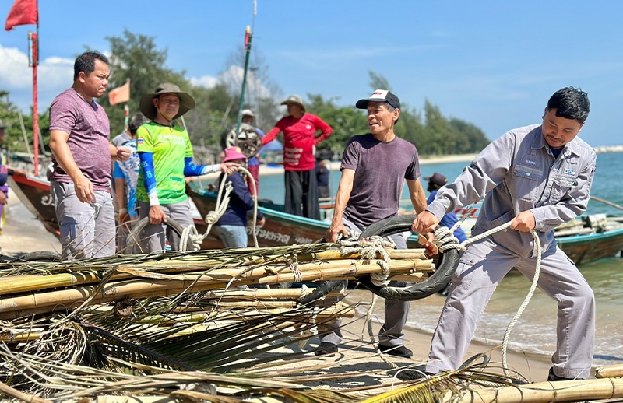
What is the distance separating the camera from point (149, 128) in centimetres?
590

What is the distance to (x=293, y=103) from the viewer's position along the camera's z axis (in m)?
10.1

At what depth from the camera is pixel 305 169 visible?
1009cm

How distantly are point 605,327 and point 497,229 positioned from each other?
4.21 metres

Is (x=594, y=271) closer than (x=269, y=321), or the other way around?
(x=269, y=321)

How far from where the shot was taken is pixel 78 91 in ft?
16.8

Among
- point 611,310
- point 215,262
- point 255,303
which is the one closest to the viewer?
point 215,262

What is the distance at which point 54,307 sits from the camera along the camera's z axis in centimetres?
326

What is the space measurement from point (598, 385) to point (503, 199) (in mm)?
1261

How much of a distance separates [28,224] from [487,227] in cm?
1953

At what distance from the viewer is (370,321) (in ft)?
14.6

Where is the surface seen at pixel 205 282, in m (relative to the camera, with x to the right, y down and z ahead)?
(-0.54, 0.41, 3.36)

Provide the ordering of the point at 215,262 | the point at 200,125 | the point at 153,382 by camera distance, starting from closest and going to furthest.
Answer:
1. the point at 153,382
2. the point at 215,262
3. the point at 200,125

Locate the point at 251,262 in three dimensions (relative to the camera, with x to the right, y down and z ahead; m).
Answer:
(-0.32, 0.32, 3.47)

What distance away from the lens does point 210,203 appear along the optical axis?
10094 millimetres

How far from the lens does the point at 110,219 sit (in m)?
5.32

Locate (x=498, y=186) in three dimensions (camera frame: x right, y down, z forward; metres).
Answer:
(1.19, -0.10, 4.16)

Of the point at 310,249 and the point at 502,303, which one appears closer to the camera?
the point at 310,249

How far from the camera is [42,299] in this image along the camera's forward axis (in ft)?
10.3

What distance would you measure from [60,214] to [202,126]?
209 ft

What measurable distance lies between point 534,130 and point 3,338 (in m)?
3.19

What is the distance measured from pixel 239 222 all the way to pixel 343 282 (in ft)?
9.42

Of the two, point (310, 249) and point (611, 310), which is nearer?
point (310, 249)
